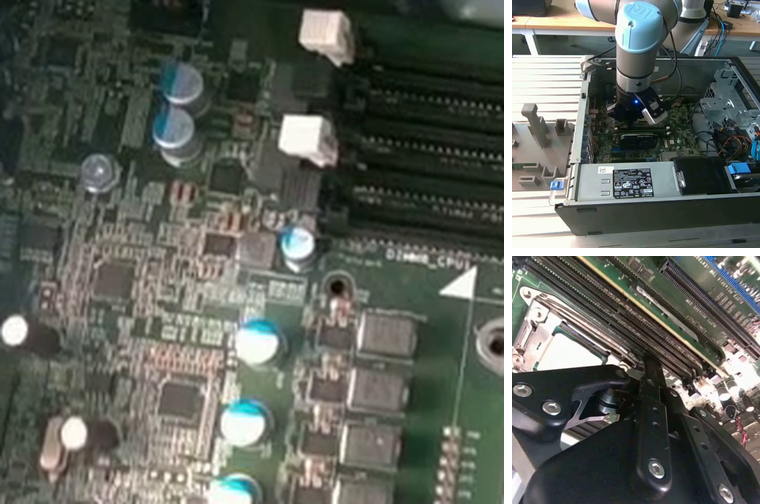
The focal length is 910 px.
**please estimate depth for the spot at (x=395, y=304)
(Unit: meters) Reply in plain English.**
Close to 0.174 m.

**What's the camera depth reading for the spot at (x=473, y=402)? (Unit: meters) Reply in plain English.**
I'd say 0.168 m.

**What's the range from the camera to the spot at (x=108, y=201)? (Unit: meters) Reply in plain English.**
Roughly 0.188 m.

